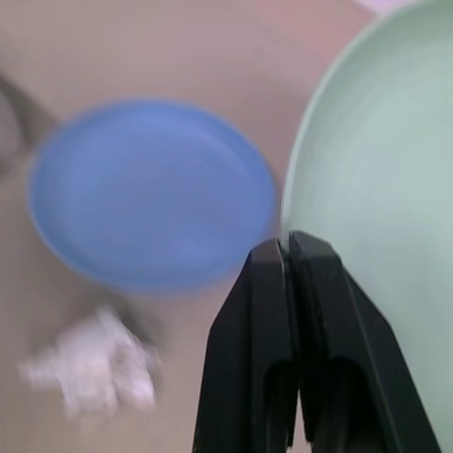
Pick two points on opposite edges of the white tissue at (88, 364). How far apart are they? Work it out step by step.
Real size ≈ 6.8 cm
Edge pixels: (59, 337), (133, 406)
Size in pixels = √((133 - 59)² + (406 - 337)²) = 101 px
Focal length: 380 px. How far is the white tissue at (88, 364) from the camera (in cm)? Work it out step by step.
Distance = focal length · real size / size in pixels = 380 · 6.8 / 101 = 25.6 cm
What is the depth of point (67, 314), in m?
0.257
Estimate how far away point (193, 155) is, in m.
0.360
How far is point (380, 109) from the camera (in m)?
0.131
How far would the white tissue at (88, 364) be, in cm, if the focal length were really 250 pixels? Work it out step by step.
Distance = focal length · real size / size in pixels = 250 · 6.8 / 101 = 16.8 cm
